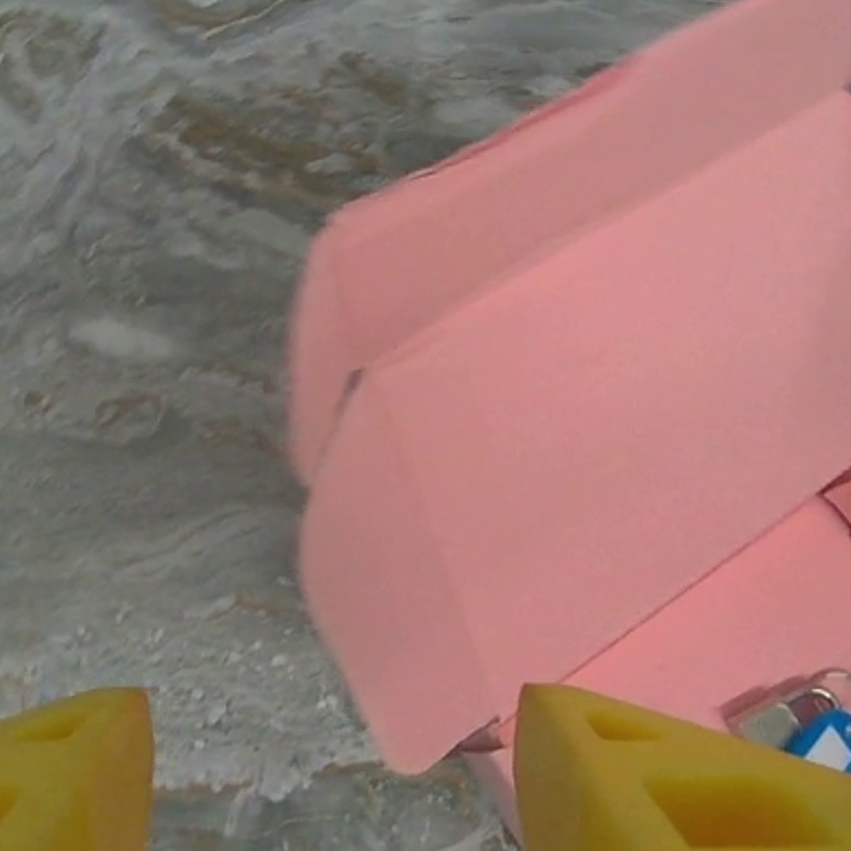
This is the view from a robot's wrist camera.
1. Tell me how much farther the gripper must advance to line up with the lid near 641,411. No need to be exact. Spell it out.
eleven centimetres
2. Looking at the image, is the lid near 641,411 situated on the gripper's left or right?
right
